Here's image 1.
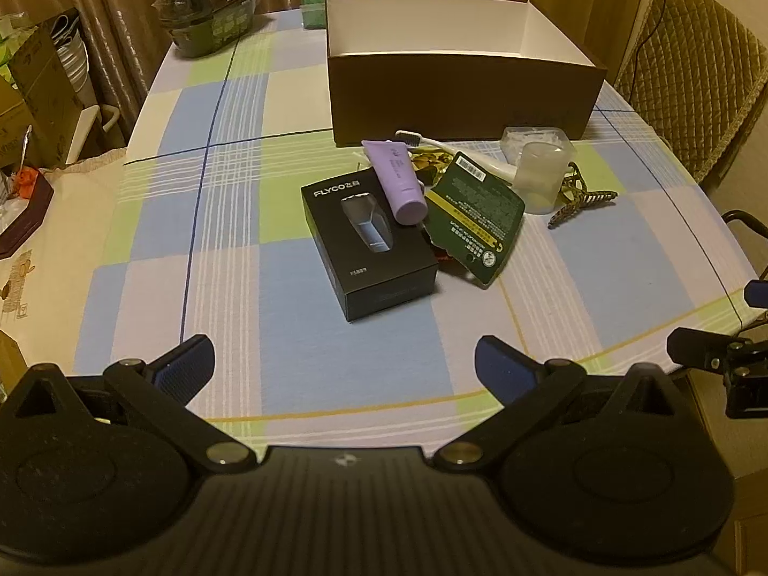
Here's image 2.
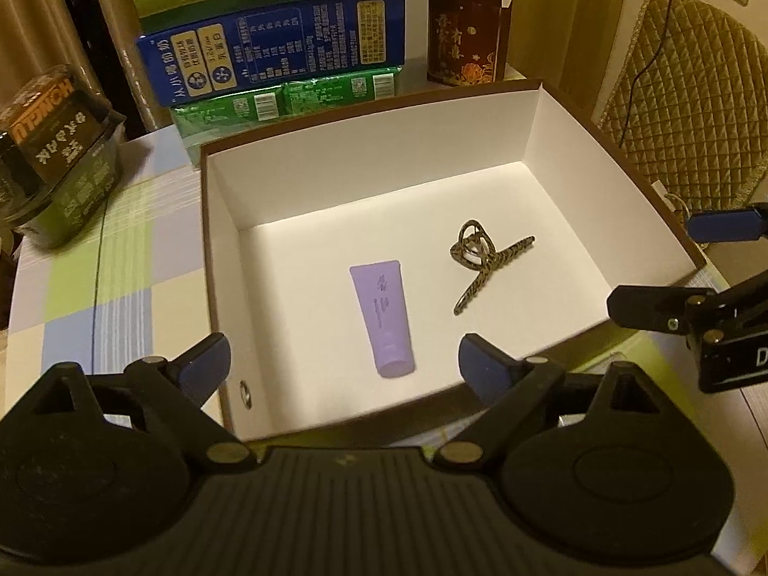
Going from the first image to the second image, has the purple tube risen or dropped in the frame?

dropped

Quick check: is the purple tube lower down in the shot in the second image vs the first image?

yes

